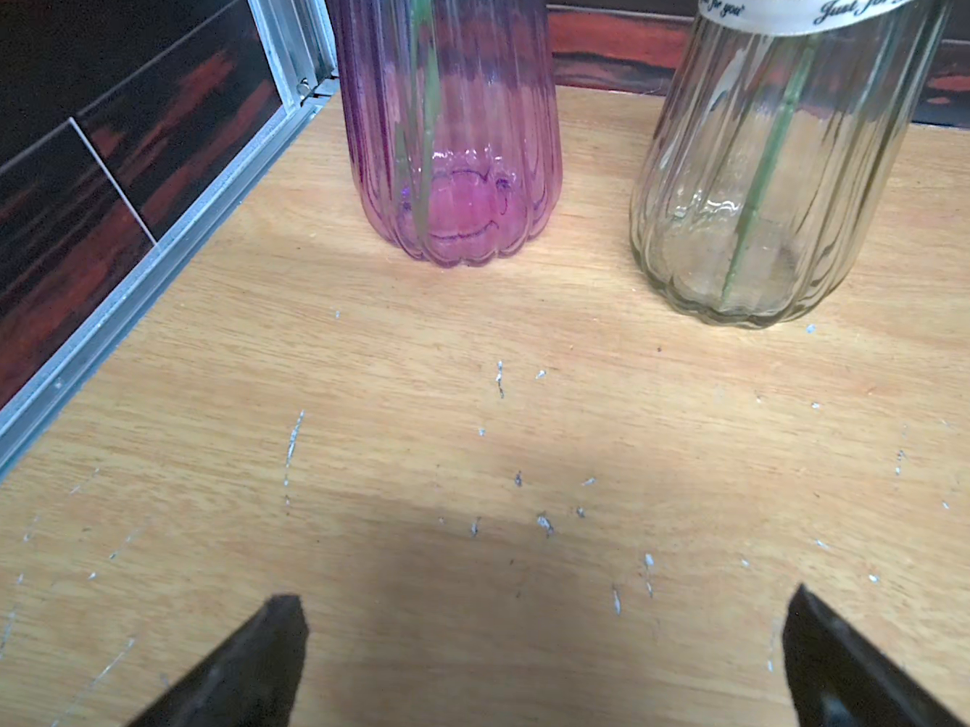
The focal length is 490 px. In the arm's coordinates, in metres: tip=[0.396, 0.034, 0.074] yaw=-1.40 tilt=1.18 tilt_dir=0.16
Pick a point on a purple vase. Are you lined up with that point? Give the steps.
Purple vase: pixel (444, 126)
Spot straight below the gripper: (527, 677)
Offset right in the image ≈ -0.038 m
Offset up in the image ≈ 0.175 m
Image right, in the arm's axes = (cos(yaw), sin(yaw)) = (cos(-1.40), sin(-1.40)) = (0.170, -0.985)
Image up, in the arm's axes = (-sin(yaw), cos(yaw)) = (0.985, 0.170)
Move = offset right * image right + offset up * image up = -0.038 * (0.170, -0.985) + 0.175 * (0.985, 0.170) = (0.166, 0.067) m
Target = tip + move = (0.396, 0.034) + (0.166, 0.067) = (0.562, 0.101) m
Length of the move = sqrt(0.166^2 + 0.067^2) = 0.179 m
Lined up (within 0.02 m)? 0.179 >= 0.02, so no
